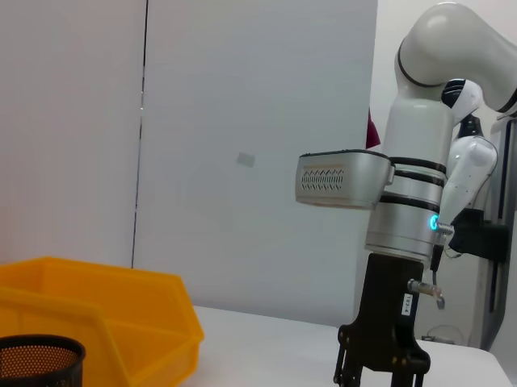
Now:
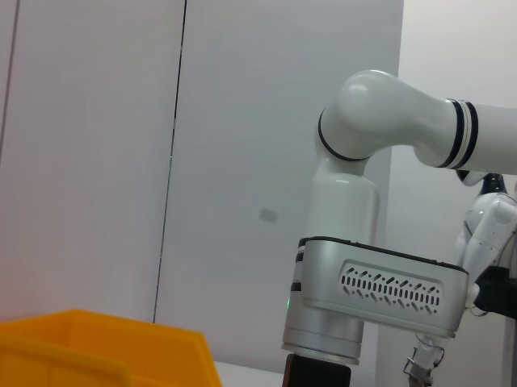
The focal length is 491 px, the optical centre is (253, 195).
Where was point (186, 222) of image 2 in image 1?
[161, 169]
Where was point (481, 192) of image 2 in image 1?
[458, 135]
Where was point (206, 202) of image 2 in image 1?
[181, 147]
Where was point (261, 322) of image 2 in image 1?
[240, 267]
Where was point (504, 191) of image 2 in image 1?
[480, 134]
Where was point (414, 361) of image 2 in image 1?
hidden
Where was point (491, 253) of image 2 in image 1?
[466, 196]
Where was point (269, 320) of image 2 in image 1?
[248, 264]
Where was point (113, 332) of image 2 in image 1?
[87, 278]
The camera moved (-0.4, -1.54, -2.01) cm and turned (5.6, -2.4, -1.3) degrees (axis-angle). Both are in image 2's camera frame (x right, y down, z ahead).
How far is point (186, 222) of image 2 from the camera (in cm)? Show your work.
In image 1: (161, 169)
Lens distortion: small
With the camera's turn undone = (161, 169) rotated by (-5.6, 2.4, 1.3) degrees = (182, 215)
Shift in y = 215 - 222 = -7 px, too small to triangulate
Estimated depth ~ 90.9 cm
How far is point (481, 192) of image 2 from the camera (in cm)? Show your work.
In image 1: (458, 135)
Lens distortion: small
With the camera's turn undone = (458, 135) rotated by (-5.6, 2.4, 1.3) degrees = (482, 188)
Shift in y = 188 - 192 = -4 px, too small to triangulate
Estimated depth ~ 209.9 cm
